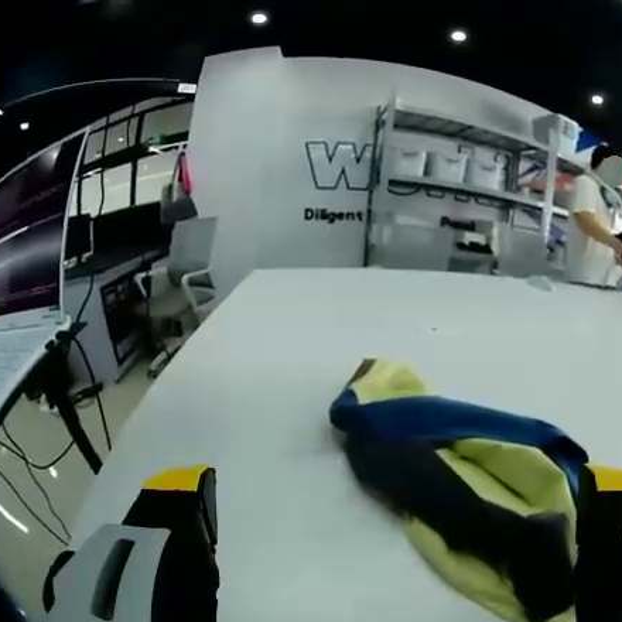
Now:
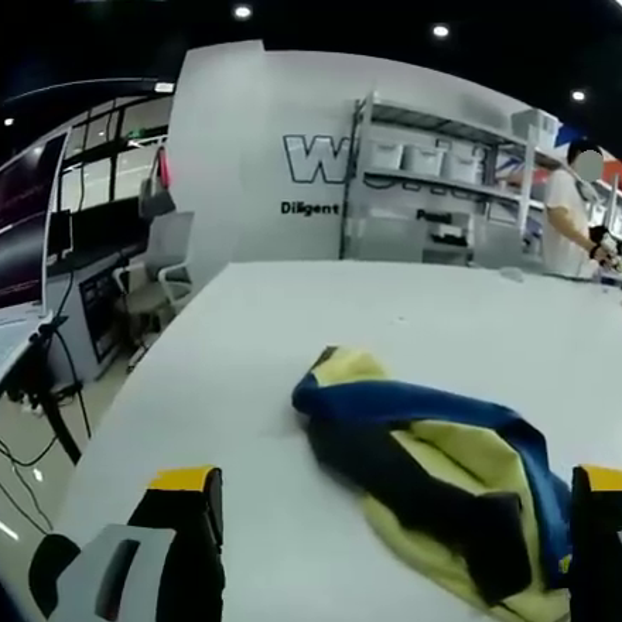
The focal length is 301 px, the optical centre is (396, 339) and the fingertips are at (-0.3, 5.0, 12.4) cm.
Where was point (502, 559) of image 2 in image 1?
[546, 579]
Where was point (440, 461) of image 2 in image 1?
[486, 481]
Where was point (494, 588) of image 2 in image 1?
[538, 609]
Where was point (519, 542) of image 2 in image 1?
[565, 562]
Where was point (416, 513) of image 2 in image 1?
[462, 536]
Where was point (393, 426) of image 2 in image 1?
[437, 444]
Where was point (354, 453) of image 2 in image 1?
[397, 473]
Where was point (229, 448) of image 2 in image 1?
[258, 464]
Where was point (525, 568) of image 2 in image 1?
[569, 588]
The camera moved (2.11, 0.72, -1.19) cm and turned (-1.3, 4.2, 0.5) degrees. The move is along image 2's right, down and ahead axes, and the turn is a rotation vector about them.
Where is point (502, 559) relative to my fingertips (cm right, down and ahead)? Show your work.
Match in image 1: (546, 579)
Lens distortion: too large to triangulate
Estimated depth: about 15.5 cm
Right of the camera: about 7.3 cm
Down from the camera: about 15.0 cm
From the fingertips = (right, down, depth) - fingertips = (7.3, 15.0, 15.5) - (-0.3, 5.0, 12.4) = (7.6, 10.0, 3.1) cm
If I closed now, would that point be between the fingertips? no
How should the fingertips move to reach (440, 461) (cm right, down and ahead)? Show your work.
Match in image 1: (486, 481)
Lens distortion: too large to triangulate
Estimated depth: about 26.9 cm
Right of the camera: about 4.2 cm
Down from the camera: about 11.7 cm
From the fingertips = (right, down, depth) - fingertips = (4.2, 11.7, 26.9) - (-0.3, 5.0, 12.4) = (4.5, 6.7, 14.5) cm
If I closed now, would that point be between the fingertips? no
